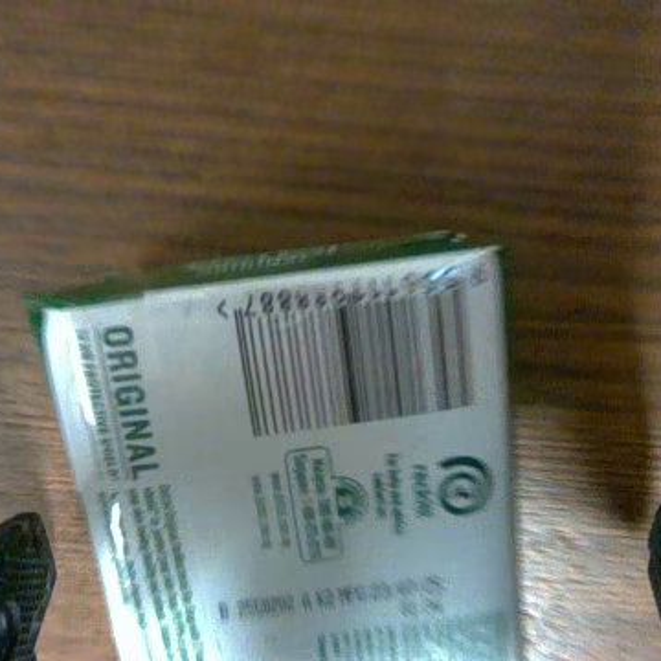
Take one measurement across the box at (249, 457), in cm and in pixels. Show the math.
True span ~ 5.1 cm
Edges: (71, 467), (508, 444)
Apparent span = sqrt((508 - 71)**2 + (467 - 444)**2) = 438 px
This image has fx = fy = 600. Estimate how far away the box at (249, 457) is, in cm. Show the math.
Distance from the camera = focal length * true span / apparent span = 600 * 5.1 / 438 = 7.0 cm
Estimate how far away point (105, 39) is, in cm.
8.5
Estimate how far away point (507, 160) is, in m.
0.09
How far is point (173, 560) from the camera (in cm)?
7.1
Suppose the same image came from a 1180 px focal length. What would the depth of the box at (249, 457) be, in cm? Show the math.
Distance from the camera = focal length * true span / apparent span = 1180 * 5.1 / 438 = 13.7 cm
